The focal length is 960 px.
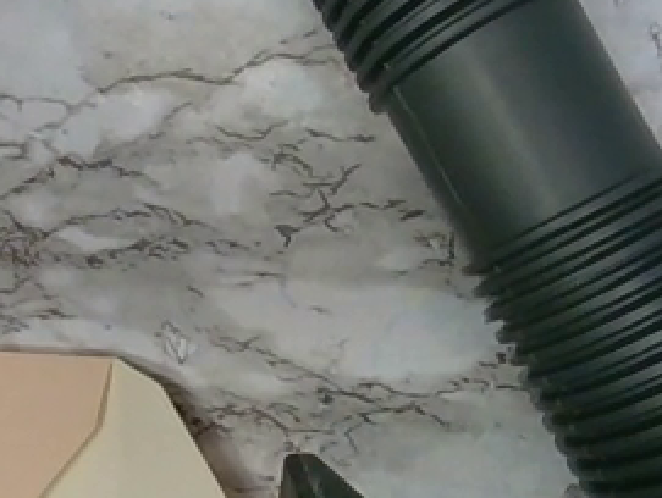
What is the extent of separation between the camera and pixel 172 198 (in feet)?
0.836

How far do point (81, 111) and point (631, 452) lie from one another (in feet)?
0.528

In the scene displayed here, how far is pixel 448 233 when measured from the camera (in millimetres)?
243

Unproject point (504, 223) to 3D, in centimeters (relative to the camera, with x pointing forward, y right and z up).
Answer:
(18.9, 3.2, 0.4)

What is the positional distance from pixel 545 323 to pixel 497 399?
61 mm

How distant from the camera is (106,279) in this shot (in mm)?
260

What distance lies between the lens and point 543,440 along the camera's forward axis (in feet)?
0.794

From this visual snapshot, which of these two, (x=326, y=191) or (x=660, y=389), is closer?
(x=660, y=389)

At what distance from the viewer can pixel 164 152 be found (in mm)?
254

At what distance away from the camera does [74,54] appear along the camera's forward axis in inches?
10.12

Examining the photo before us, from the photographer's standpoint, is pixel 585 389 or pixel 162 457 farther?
pixel 162 457

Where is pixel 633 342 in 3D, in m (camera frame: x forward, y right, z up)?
(0.181, 0.053, -0.017)

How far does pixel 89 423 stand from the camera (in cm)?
26.2

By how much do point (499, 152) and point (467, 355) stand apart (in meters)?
0.071

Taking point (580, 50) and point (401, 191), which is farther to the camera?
point (401, 191)

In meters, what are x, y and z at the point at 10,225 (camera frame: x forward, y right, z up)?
(0.265, -0.091, 0.007)

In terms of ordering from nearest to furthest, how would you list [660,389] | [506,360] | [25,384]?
[660,389] → [506,360] → [25,384]

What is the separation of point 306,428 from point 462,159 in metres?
0.094

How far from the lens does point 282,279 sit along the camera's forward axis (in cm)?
25.1

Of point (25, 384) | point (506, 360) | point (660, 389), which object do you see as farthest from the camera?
point (25, 384)

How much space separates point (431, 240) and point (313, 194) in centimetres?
3.1

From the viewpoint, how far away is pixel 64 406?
0.862 feet

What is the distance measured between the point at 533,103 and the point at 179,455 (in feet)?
0.441
